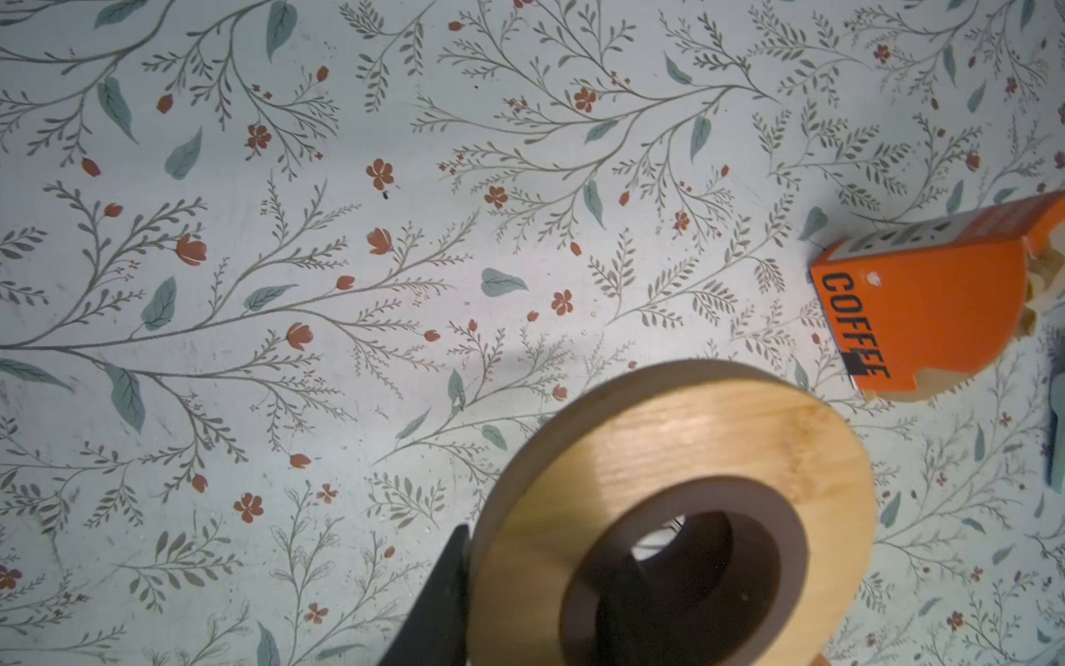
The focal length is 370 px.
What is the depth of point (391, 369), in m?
0.25
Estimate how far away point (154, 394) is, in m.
0.22
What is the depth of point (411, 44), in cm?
23.8
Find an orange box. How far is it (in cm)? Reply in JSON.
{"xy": [926, 289], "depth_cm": 23.7}
